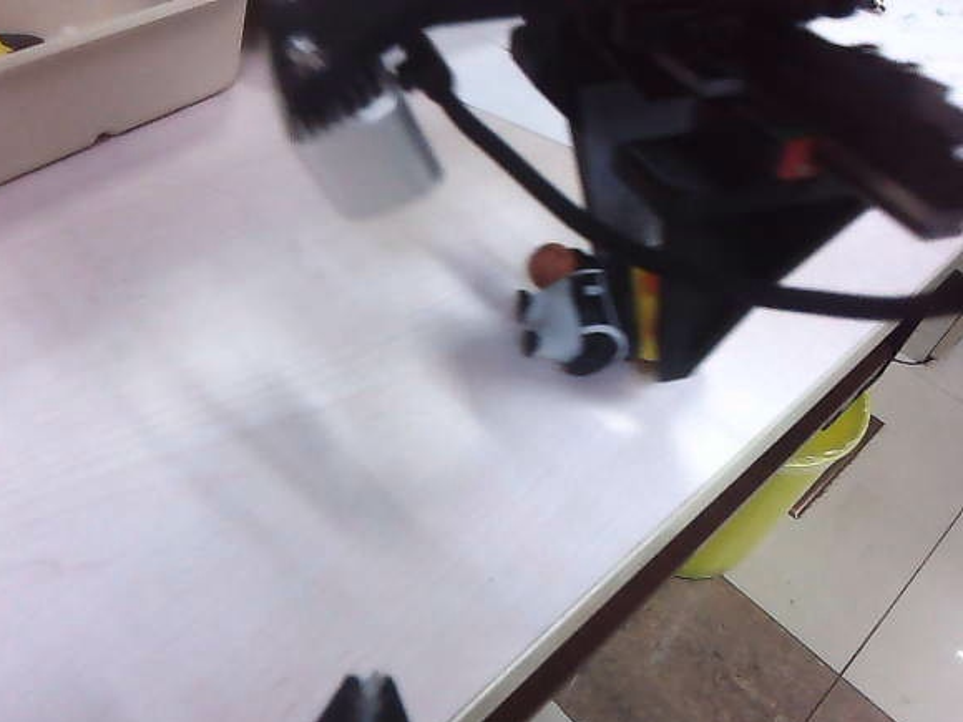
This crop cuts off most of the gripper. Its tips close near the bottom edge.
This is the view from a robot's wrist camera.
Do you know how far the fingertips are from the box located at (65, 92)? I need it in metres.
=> 0.245 m.
